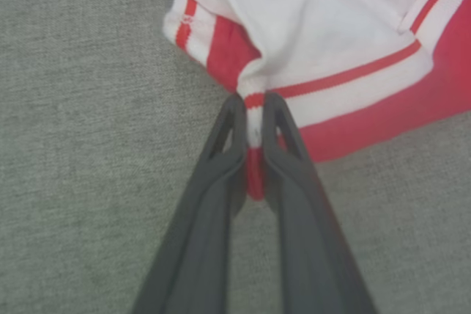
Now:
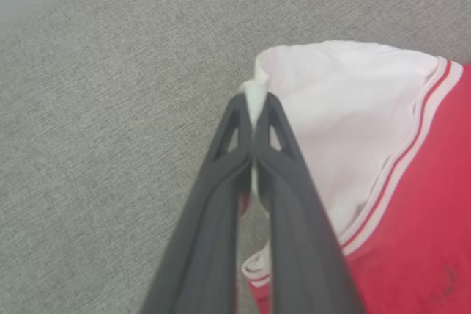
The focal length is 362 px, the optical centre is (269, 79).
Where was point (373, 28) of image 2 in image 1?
out of view
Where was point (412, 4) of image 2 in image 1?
out of view
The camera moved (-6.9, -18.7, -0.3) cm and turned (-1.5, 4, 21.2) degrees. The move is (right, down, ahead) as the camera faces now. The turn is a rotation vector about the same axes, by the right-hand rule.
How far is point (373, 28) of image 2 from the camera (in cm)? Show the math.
In image 1: out of view, so can't triangulate
Depth by eye ≈ 24.7 cm
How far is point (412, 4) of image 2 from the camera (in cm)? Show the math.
In image 1: out of view, so can't triangulate
Depth by eye ≈ 25.5 cm
